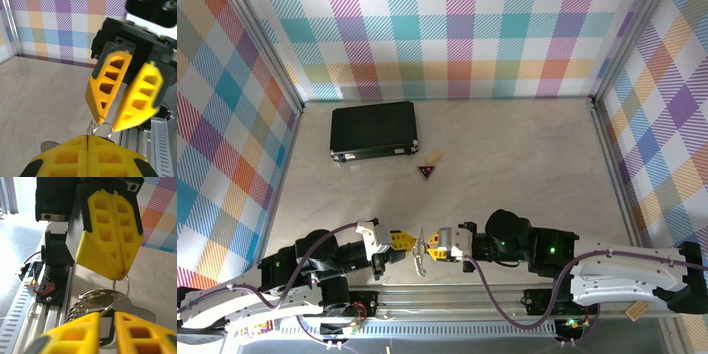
Where is the slotted aluminium rail @ (14, 324) relative to my fingertips, in my own frame?
Answer:
Left 0.203 meters, then down 0.186 meters, then forward 0.160 meters
